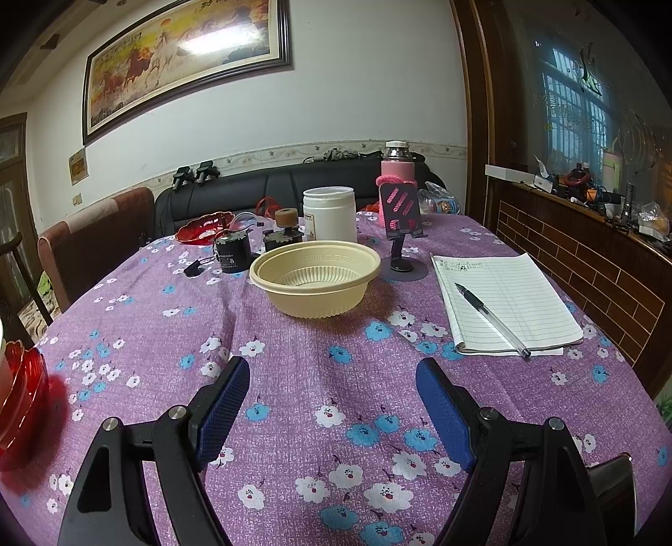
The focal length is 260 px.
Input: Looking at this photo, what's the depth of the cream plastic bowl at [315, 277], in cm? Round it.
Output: 34 cm
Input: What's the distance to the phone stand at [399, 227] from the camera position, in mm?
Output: 339 mm
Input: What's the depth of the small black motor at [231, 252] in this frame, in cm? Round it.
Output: 38 cm
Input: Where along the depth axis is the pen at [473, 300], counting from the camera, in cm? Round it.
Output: 26 cm
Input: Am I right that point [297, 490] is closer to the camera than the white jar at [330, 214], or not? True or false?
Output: true
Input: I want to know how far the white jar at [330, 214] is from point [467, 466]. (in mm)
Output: 361 mm
